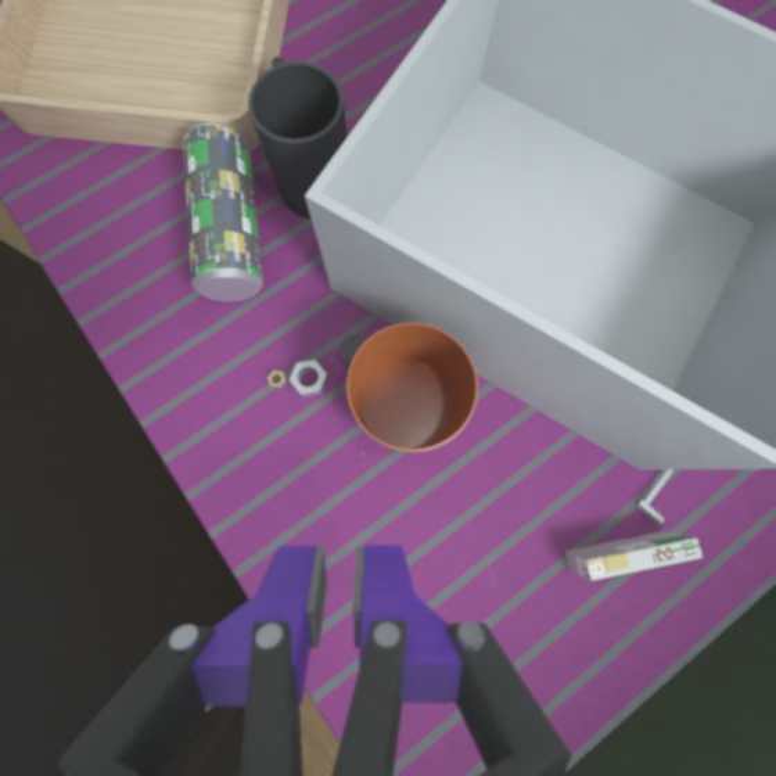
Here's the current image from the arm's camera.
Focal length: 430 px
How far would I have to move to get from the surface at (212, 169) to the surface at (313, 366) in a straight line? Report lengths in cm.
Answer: Around 17.1 cm
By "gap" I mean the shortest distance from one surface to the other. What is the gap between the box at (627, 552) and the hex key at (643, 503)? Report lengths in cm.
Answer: Around 0.6 cm
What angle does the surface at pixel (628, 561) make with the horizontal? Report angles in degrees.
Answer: Around 0 deg
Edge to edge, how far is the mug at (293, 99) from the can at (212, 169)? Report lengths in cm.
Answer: Around 1.8 cm
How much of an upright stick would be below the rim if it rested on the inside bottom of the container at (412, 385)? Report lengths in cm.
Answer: Around 7.6 cm
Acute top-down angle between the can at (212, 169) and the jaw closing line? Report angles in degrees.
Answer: Around 82 deg
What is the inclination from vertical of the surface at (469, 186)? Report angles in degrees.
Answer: Around 90 deg
